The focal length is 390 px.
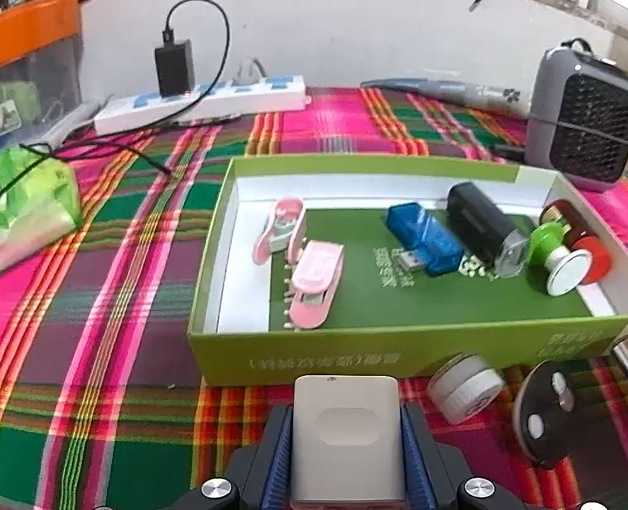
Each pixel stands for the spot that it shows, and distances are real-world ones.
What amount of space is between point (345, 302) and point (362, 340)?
5.5 cm

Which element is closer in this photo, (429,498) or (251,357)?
(429,498)

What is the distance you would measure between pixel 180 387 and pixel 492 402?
13.8 centimetres

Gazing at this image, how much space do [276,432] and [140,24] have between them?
684 mm

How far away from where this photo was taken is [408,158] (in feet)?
0.812

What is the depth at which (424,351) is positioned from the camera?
0.473 ft

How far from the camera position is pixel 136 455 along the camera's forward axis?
0.426 ft

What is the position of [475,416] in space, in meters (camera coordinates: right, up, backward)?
(0.068, -0.067, -0.142)

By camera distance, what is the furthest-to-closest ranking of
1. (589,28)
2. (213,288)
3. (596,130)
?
(589,28), (596,130), (213,288)

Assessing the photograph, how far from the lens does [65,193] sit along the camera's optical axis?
0.789 ft

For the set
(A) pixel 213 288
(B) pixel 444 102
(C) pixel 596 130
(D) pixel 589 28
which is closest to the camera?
(A) pixel 213 288

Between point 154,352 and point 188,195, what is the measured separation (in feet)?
0.444

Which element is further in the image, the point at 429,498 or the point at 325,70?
the point at 325,70

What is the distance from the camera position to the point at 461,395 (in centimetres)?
12.8

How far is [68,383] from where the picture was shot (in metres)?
0.155

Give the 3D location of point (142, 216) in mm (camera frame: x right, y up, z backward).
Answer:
(-123, 31, -259)

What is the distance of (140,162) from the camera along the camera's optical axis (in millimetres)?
329

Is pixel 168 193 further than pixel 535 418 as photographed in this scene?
Yes

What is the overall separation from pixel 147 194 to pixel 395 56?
50.6 cm

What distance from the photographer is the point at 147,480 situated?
122mm

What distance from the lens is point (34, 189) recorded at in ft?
0.745

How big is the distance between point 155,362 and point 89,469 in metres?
0.059

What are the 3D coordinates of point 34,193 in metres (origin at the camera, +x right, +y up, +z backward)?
(-0.199, 0.052, -0.224)
